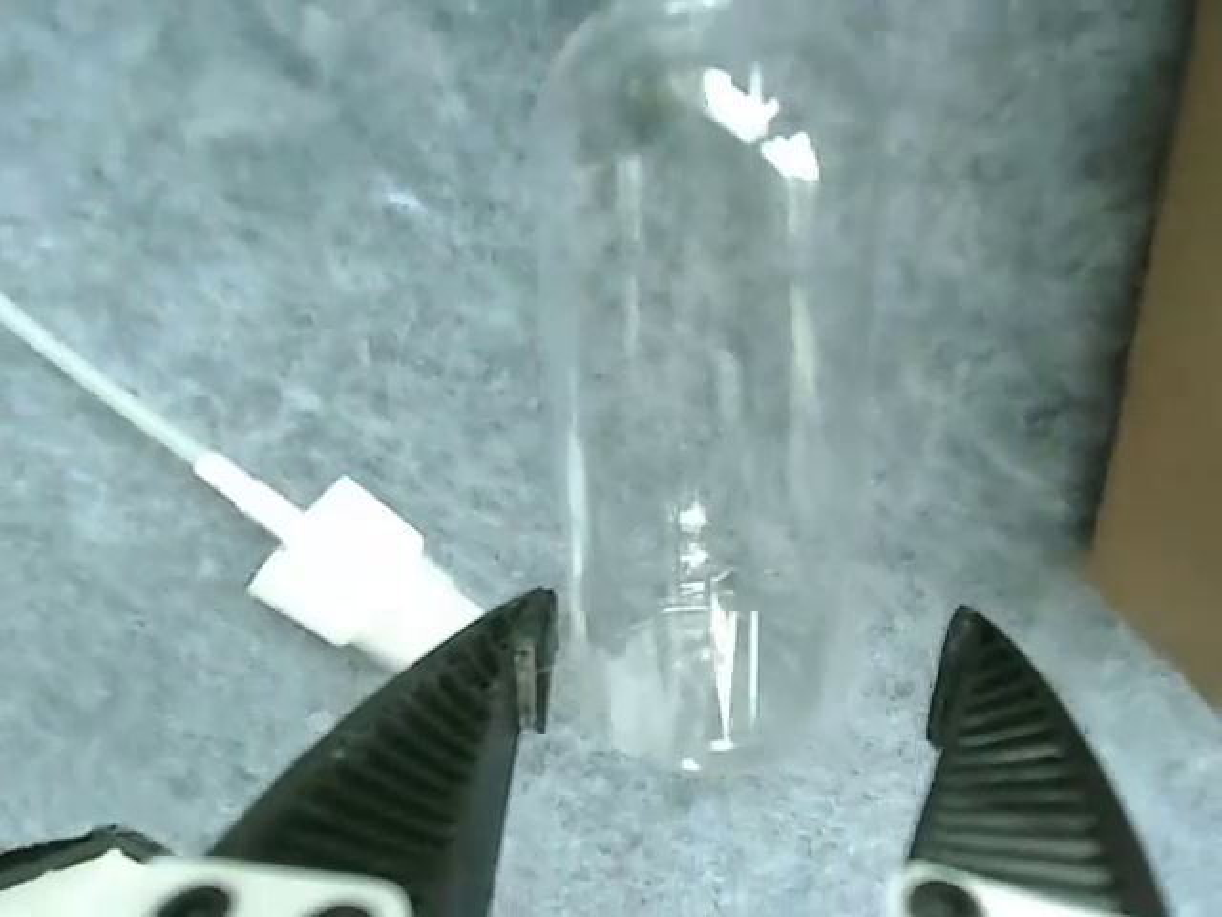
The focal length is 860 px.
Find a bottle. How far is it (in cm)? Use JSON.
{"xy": [707, 295], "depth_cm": 13.0}
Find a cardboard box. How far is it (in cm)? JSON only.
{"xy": [1156, 562], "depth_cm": 12.3}
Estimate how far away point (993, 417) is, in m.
0.138
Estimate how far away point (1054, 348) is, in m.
0.134
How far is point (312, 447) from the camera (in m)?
0.139
